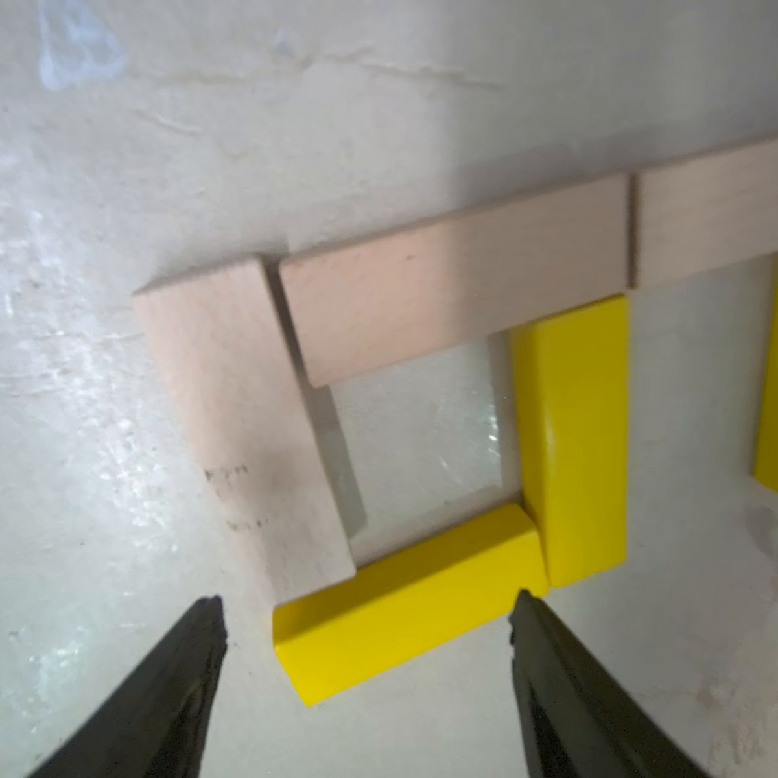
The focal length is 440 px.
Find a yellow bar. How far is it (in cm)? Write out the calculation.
Location: (447, 585)
Edge pixels: (281, 662), (539, 542)
Size in the image = sqrt((539 - 281)**2 + (662 - 542)**2) = 285 px
Real size ~ 9.0 cm
Distance = focal length * real size / size in the image = 440 * 9.0 / 285 = 13.9 cm
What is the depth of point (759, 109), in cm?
12.9
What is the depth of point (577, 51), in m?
0.113
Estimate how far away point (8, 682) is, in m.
0.133
